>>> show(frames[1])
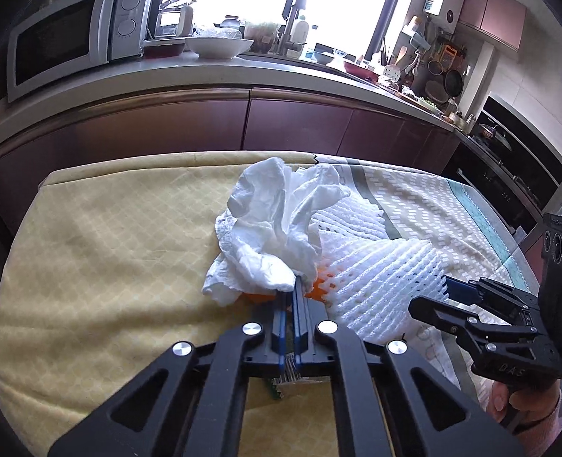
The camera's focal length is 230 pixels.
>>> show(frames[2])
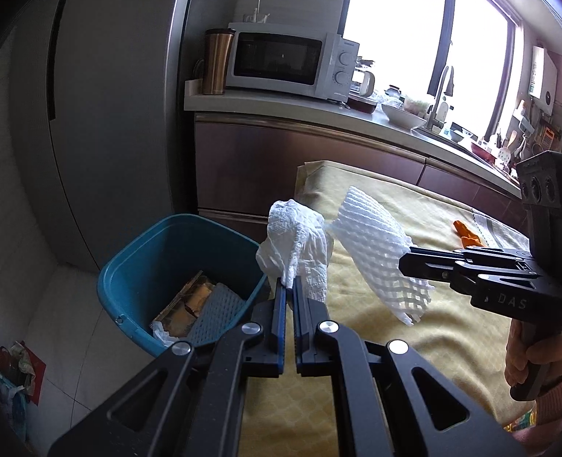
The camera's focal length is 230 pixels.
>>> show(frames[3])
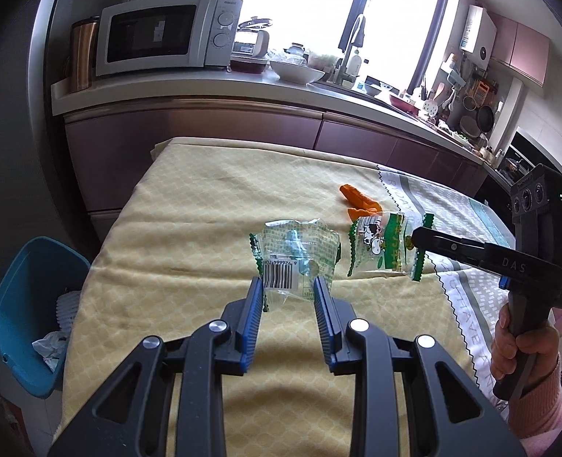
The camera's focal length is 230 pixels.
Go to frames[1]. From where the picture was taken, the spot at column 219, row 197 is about twenty-two centimetres away.
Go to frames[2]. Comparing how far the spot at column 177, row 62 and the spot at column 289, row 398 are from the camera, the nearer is the spot at column 289, row 398.
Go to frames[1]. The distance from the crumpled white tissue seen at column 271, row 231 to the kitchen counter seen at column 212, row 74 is forty centimetres.
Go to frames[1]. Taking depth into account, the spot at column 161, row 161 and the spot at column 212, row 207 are nine centimetres apart.
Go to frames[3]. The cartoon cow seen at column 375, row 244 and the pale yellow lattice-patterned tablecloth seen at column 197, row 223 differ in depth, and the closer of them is the cartoon cow.
